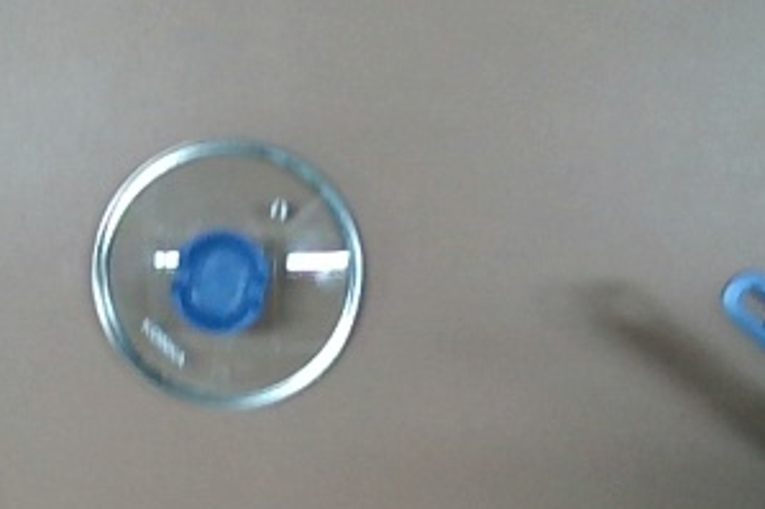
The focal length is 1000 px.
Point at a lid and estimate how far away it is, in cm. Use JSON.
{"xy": [231, 274], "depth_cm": 58.7}
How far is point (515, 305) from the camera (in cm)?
64.0
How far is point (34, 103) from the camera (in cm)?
63.3
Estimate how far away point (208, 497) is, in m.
0.66
